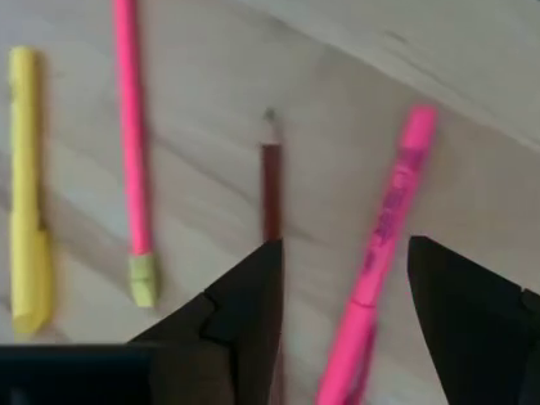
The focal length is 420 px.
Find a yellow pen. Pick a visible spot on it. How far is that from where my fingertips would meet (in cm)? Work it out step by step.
Where the fingertips would meet: at (344, 251), depth ≈ 11.0 cm
Yellow pen: at (32, 280), depth ≈ 18.4 cm
Forward = object depth - fingertip depth = 18.4 - 11.0 = 7.4 cm
Right of the fingertips ≈ -13.2 cm
Down from the fingertips ≈ 2.7 cm
Straight-line distance = sqrt(forward^2 + right^2 + down^2) = sqrt(7.4^2 + (-13.2)^2 + 2.7^2) = 15.4 cm
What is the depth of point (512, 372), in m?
0.063
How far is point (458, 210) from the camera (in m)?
0.136
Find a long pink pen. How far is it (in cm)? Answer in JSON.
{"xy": [143, 269], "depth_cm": 17.0}
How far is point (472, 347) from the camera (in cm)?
7.4
